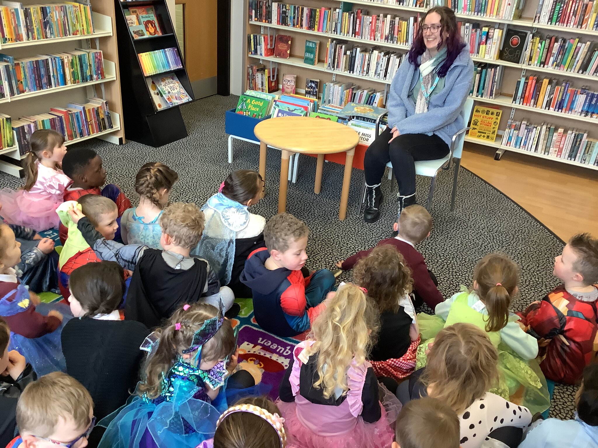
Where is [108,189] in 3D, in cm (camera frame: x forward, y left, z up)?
(282, 111, 20)

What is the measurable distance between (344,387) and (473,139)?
388 centimetres

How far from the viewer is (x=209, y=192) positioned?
11.7ft

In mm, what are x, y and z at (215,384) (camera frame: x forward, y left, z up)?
(1600, 275, -532)

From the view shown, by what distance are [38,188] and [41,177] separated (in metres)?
0.07

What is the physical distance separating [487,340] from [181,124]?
12.2ft

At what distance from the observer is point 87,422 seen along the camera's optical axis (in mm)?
1262

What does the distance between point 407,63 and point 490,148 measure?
6.30 feet

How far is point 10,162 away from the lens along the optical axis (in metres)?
3.66

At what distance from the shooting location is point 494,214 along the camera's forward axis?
3.63 m

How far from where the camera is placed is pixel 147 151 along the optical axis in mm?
4230

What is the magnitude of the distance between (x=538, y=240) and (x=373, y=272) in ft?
6.65

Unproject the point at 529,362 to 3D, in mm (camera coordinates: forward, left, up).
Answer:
(2098, -1001, -604)

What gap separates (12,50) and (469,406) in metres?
3.90

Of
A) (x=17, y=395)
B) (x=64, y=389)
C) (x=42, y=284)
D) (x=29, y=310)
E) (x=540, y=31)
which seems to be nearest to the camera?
(x=64, y=389)

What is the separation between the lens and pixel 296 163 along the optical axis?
381cm

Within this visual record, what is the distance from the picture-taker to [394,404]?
177 centimetres

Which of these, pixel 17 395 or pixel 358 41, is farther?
pixel 358 41

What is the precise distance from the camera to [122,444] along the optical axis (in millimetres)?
1514

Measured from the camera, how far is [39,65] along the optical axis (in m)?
3.58

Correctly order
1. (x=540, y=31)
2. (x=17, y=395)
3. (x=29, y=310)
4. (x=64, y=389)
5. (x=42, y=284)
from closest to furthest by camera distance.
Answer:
1. (x=64, y=389)
2. (x=17, y=395)
3. (x=29, y=310)
4. (x=42, y=284)
5. (x=540, y=31)

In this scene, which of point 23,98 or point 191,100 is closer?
point 23,98

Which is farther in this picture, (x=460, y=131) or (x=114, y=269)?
(x=460, y=131)
